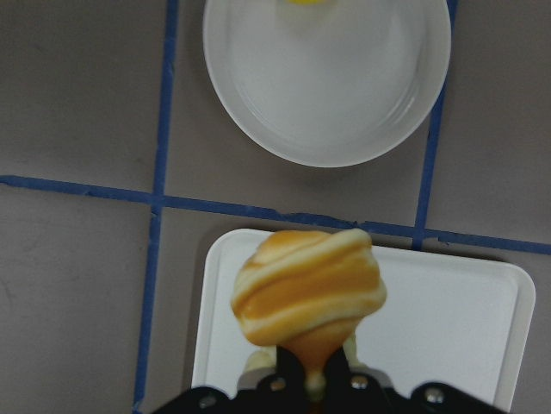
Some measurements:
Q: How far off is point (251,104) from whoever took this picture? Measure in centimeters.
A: 34.0 centimeters
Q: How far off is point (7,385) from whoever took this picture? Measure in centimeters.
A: 37.5 centimeters
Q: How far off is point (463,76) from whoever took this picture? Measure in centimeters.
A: 35.4 centimeters
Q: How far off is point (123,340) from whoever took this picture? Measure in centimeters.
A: 37.4 centimeters
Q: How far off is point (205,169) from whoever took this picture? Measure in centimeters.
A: 35.6 centimeters
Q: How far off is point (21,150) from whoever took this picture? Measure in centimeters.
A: 34.7 centimeters
